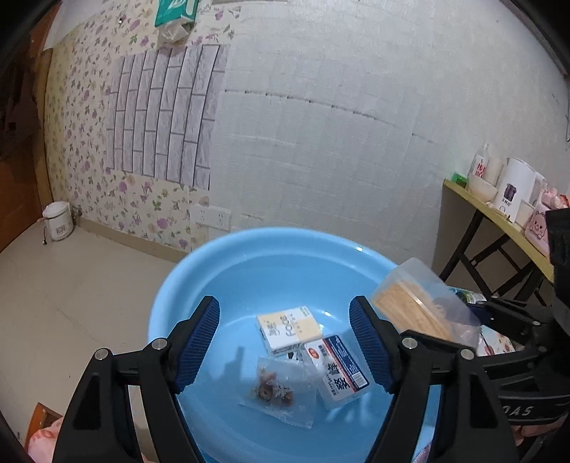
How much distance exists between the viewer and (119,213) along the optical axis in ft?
3.187

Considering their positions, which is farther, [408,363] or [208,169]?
[208,169]

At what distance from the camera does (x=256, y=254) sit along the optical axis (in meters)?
0.240

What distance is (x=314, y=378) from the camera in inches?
7.07

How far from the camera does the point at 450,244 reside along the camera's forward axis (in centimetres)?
79.6

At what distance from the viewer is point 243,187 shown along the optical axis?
0.815 metres

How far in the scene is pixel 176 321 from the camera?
0.452 ft

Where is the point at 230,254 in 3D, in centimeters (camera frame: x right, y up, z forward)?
(-5.5, -1.3, 21.8)

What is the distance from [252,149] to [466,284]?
1224 millimetres

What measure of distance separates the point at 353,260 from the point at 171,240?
0.999 m

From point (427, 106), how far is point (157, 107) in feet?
3.406

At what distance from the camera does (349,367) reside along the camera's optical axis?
185mm

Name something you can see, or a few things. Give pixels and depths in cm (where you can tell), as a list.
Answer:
- clear snack packet (278, 392)
- yellow-and-white box (289, 329): 22.0 cm
- blue-and-white pack (338, 374): 17.7 cm
- blue basin (221, 271): 20.8 cm

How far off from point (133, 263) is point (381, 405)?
128.2 centimetres

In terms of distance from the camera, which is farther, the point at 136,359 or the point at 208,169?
the point at 208,169

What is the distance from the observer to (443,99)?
50.5cm

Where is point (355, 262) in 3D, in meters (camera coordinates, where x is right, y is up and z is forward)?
(0.087, -0.025, 0.257)

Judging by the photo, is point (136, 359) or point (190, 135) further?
point (190, 135)
